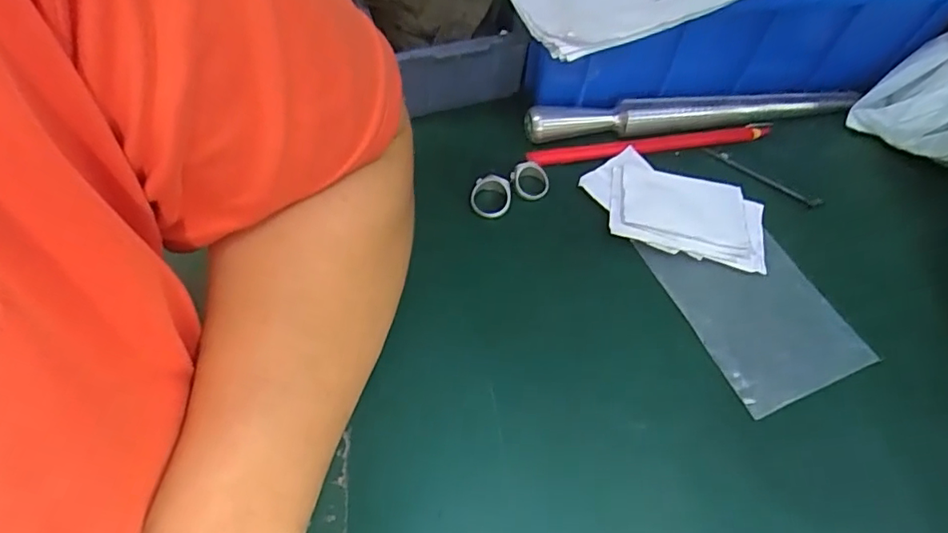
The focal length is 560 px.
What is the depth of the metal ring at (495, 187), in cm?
32.6
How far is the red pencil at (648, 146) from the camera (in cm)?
35.4
